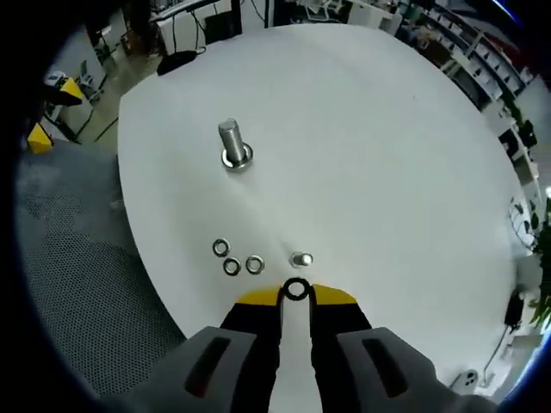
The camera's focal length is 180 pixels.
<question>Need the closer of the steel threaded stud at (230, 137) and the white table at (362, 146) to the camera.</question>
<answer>The steel threaded stud</answer>
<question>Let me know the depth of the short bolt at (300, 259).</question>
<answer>About 17.7 centimetres</answer>
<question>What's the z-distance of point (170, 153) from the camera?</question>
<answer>About 20.9 centimetres</answer>
